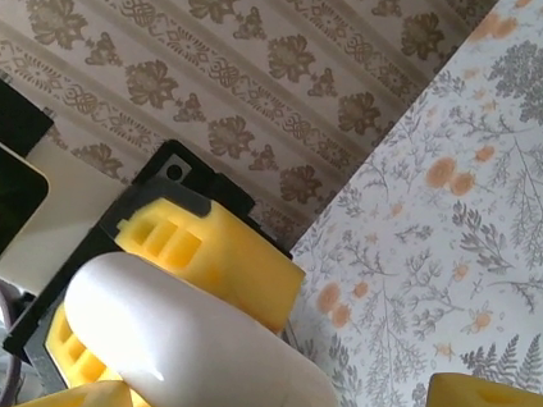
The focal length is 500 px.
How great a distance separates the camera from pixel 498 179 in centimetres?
49.8

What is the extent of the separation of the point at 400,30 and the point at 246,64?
22.7 cm

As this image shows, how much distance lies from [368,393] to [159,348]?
1.510 feet

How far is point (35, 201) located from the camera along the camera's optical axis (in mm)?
160

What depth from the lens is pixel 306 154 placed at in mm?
773

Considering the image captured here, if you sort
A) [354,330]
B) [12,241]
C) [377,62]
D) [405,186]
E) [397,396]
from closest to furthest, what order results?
1. [12,241]
2. [397,396]
3. [354,330]
4. [405,186]
5. [377,62]

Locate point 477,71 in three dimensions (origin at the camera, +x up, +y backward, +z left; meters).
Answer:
(0.163, -0.612, -0.253)

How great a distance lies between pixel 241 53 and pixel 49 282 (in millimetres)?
564

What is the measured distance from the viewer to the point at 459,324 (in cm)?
45.1

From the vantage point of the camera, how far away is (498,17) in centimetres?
63.0

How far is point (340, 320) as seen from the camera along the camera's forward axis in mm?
583

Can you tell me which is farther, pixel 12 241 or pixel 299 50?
pixel 299 50

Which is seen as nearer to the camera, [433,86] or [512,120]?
[512,120]

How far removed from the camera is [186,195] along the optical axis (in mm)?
142

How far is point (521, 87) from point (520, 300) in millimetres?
247

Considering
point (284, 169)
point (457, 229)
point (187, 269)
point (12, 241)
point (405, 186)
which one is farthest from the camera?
point (284, 169)

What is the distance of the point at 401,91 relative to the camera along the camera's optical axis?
75.8cm

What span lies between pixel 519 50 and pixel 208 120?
0.41 meters

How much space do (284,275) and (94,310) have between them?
55 mm

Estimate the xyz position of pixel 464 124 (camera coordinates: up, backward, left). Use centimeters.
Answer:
(9.2, -58.2, -22.5)

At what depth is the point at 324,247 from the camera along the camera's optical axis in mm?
685

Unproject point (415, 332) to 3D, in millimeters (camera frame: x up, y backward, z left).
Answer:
(-126, -487, -141)

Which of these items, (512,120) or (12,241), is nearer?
(12,241)
